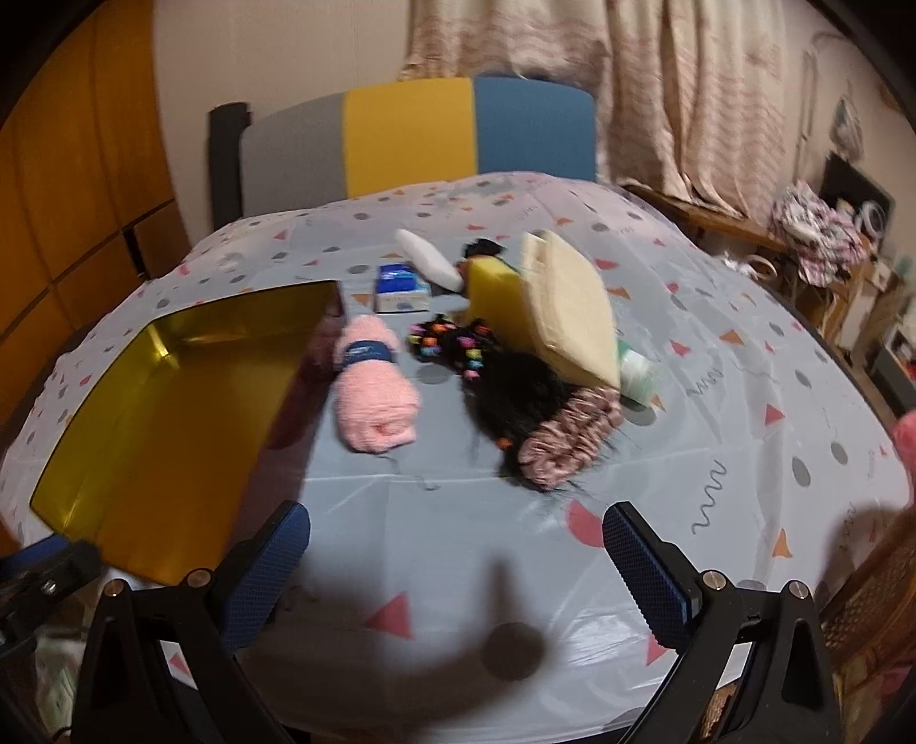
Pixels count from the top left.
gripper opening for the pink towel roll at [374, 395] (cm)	5.3
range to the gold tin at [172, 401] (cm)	26.6
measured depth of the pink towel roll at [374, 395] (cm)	21.4
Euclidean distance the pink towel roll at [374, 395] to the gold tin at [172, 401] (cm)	23.6
